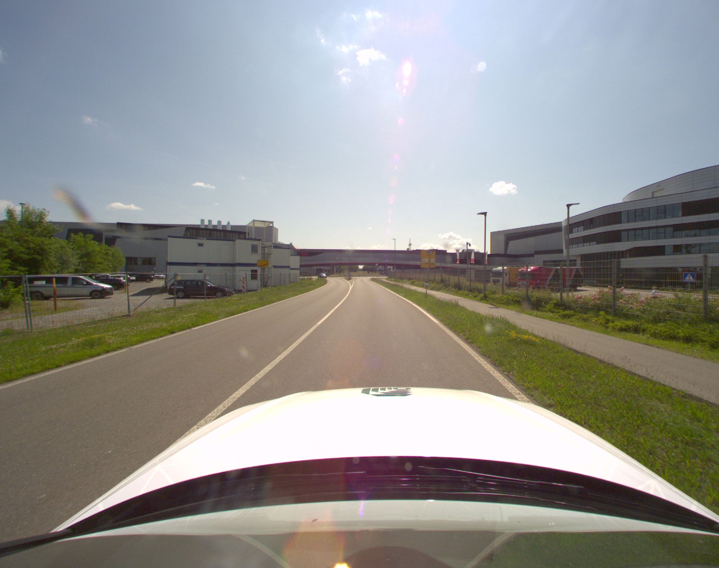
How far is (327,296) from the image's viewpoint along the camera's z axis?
70.6ft

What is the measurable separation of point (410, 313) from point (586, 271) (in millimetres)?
6502

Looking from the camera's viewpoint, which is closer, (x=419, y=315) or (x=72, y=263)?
(x=419, y=315)

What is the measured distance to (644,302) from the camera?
28.4ft

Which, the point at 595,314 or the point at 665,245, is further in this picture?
the point at 665,245

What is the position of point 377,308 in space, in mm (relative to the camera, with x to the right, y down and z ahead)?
(824, 1032, 13028)

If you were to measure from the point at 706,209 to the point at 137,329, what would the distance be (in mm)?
83245

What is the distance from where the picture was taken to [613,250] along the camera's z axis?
211 ft

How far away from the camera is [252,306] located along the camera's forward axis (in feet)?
47.7

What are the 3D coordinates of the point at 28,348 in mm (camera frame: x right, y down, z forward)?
(-7236, 1383, 7314)

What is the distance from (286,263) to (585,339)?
1644 inches

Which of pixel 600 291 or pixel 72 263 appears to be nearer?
pixel 600 291

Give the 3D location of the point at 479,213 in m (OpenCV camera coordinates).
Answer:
(7.13, -4.10, 17.31)

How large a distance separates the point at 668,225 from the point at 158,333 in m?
82.9

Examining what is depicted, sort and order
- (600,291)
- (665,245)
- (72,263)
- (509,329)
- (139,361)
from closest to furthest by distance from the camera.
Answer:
(139,361)
(509,329)
(600,291)
(72,263)
(665,245)

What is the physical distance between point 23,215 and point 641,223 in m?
95.1

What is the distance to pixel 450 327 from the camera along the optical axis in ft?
26.8

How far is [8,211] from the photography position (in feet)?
93.6

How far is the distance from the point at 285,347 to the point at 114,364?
2874 millimetres

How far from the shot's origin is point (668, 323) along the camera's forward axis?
7.15 m

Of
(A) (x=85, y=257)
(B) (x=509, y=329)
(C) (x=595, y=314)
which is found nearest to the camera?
(B) (x=509, y=329)

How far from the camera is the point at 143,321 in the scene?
10.4 metres

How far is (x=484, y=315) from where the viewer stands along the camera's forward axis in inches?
412
